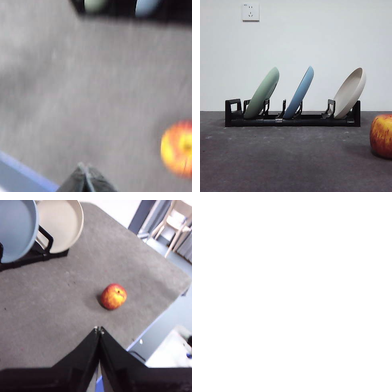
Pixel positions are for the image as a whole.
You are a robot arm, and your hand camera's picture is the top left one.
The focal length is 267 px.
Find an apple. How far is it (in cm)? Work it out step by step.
Position in the image: (189, 148)
Opposite edges: (190, 121), (190, 176)
Apparent size = 176 - 121 = 55 px
Actual size ≈ 6.8 cm
Depth = focal length · actual size / apparent size = 267 · 6.8 / 55 = 33.0 cm
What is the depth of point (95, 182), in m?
0.111
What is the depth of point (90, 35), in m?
0.587
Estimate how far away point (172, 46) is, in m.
0.485
